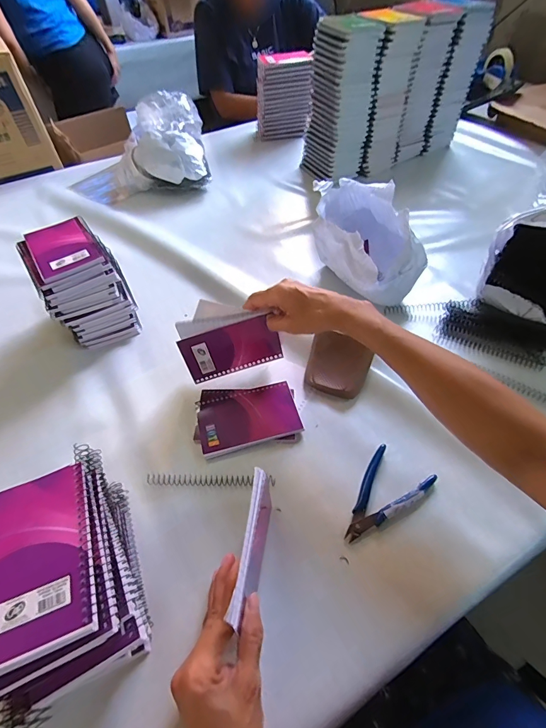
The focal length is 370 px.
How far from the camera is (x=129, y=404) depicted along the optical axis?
0.512 meters

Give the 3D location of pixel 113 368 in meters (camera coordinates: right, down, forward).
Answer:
(-0.245, 0.006, 0.563)

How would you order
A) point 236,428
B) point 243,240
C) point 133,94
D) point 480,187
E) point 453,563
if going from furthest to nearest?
point 133,94
point 480,187
point 243,240
point 236,428
point 453,563

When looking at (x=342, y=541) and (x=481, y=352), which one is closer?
(x=342, y=541)

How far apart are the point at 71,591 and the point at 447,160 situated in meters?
1.219

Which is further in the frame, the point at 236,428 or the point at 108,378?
the point at 108,378

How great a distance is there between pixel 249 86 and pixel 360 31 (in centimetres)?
73.4

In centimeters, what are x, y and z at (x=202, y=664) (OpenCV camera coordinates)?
(-5.3, 22.3, 27.2)

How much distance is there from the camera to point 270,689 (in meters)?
0.314

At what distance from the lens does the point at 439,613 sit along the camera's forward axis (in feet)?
1.127

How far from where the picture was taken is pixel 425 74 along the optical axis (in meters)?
0.846

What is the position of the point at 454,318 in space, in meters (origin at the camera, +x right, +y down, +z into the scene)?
(0.287, -0.072, 0.579)

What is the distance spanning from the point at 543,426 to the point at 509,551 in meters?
0.150

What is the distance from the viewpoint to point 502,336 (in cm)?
56.3

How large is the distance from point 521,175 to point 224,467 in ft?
3.143

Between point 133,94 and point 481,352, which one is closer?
point 481,352

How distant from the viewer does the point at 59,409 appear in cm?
51.6

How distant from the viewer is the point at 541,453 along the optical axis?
1.006 feet

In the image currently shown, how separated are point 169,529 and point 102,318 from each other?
0.336 meters

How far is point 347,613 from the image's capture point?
35.1 centimetres

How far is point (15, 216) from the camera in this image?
864 millimetres

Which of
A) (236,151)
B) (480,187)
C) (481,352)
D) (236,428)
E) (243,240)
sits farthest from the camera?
(236,151)

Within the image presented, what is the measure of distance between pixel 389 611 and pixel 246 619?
0.146m
